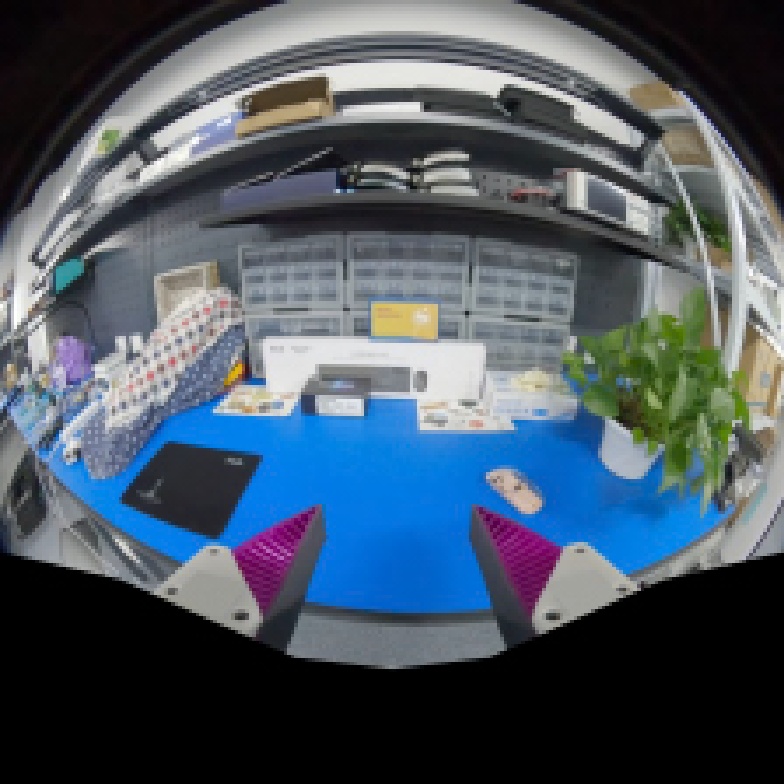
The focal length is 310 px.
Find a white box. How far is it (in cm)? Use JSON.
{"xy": [446, 369], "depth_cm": 69.9}
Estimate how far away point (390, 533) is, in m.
0.389
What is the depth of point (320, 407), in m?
0.659
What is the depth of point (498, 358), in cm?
75.0
